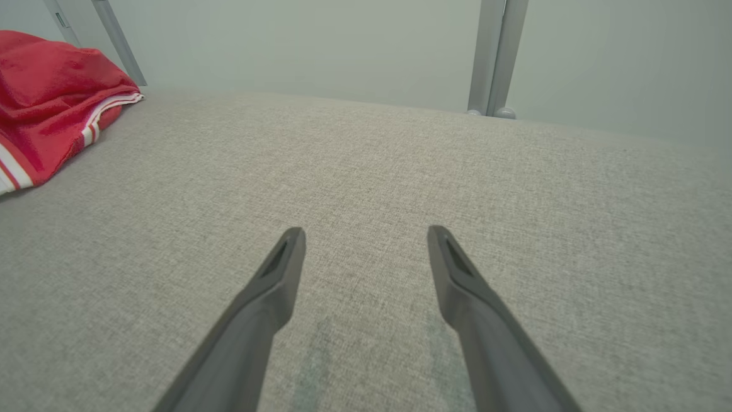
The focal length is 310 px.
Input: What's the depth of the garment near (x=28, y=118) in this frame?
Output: 27.8 cm
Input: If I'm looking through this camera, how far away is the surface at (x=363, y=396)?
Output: 10.5 cm
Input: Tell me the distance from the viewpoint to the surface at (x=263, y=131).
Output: 27.1 cm
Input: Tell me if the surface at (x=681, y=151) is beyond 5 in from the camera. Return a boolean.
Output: True
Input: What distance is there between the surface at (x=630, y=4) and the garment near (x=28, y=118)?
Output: 73.7 cm
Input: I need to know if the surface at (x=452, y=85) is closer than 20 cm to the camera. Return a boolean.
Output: False
